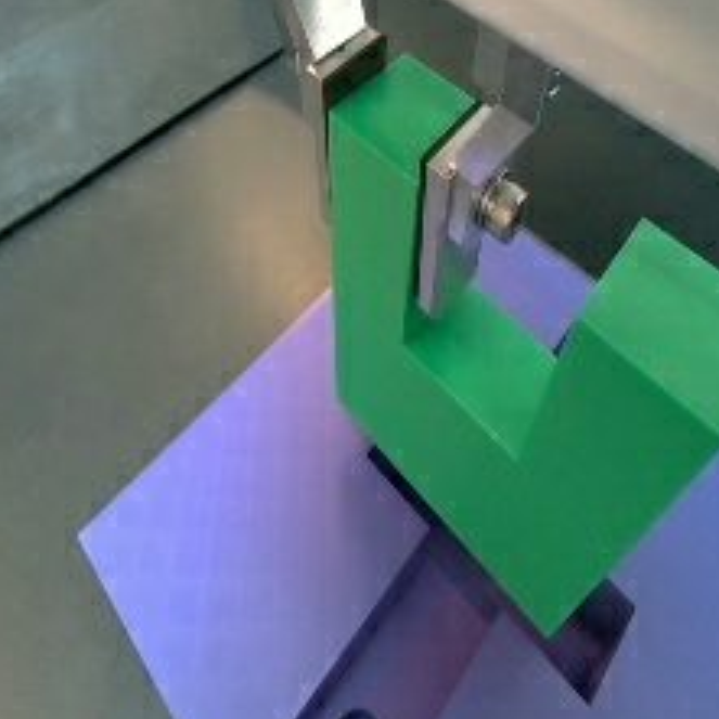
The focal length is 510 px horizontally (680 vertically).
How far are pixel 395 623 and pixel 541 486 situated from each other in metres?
0.09

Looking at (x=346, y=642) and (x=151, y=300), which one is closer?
(x=346, y=642)

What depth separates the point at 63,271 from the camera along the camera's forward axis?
0.34 metres

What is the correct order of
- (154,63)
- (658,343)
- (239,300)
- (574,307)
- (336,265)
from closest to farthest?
(658,343), (336,265), (574,307), (239,300), (154,63)

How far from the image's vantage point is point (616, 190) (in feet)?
0.99

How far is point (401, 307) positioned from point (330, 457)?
0.286ft

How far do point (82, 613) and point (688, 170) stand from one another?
356 mm

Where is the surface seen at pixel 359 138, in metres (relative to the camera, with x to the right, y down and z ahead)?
(0.000, -0.040, 0.122)

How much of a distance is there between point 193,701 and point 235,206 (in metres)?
0.26

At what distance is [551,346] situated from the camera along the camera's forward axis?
0.775 feet

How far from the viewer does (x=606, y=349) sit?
0.318 ft

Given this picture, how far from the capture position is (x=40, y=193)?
0.36m

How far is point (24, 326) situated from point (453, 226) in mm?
309

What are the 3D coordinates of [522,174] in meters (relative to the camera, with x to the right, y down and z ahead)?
(0.112, -0.096, 0.344)

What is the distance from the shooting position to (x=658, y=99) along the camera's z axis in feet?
0.21

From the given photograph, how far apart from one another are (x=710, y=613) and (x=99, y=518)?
0.23 meters

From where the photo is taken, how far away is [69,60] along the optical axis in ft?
1.24

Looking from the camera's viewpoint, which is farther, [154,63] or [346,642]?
[154,63]

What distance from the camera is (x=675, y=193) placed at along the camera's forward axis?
0.28 m

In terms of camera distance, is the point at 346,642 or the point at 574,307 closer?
the point at 346,642

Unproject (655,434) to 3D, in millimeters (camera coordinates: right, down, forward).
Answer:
(57, 11, 97)

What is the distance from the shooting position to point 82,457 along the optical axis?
27.7cm

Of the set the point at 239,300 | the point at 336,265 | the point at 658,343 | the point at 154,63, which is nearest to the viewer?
the point at 658,343
